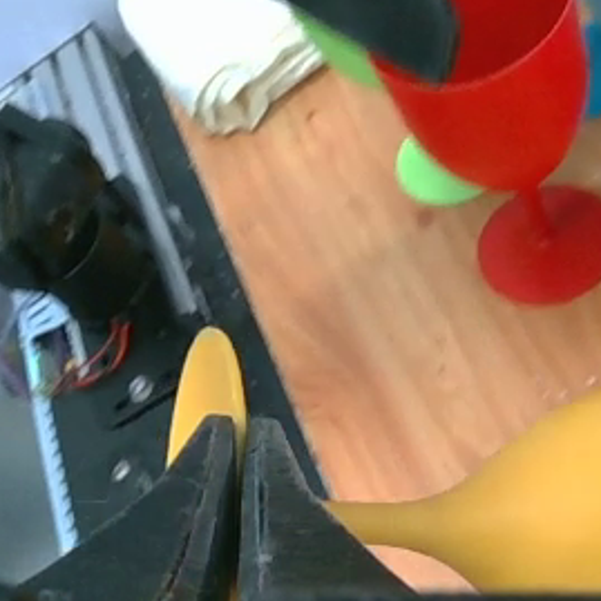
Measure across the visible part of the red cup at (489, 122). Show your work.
Actual span ~ 6.6 cm
Edge pixels: (417, 135), (584, 105)
Apparent span = sqrt((584 - 417)**2 + (135 - 105)**2) = 170 px
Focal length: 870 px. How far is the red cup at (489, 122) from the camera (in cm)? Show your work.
Depth = focal length * actual span / apparent span = 870 * 6.6 / 170 = 33.8 cm
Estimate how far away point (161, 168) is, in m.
0.64
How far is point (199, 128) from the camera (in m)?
0.64
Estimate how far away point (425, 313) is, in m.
0.47
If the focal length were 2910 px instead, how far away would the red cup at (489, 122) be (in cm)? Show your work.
Depth = focal length * actual span / apparent span = 2910 * 6.6 / 170 = 113.0 cm
